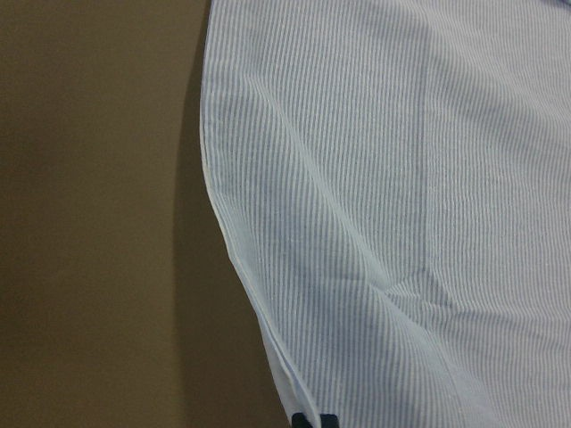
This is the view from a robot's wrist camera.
As for the surface at (x=416, y=291) and the surface at (x=540, y=120), the farther away is the surface at (x=540, y=120).
As for the surface at (x=92, y=34) and the surface at (x=469, y=201), the farther away is the surface at (x=469, y=201).
As for the surface at (x=550, y=409) and the surface at (x=542, y=119), the farther away is the surface at (x=542, y=119).
The surface at (x=531, y=300) lies at roughly 23.5 centimeters from the camera.
Straight-line distance, the surface at (x=531, y=300) to the surface at (x=469, y=201): 6.6 centimeters.
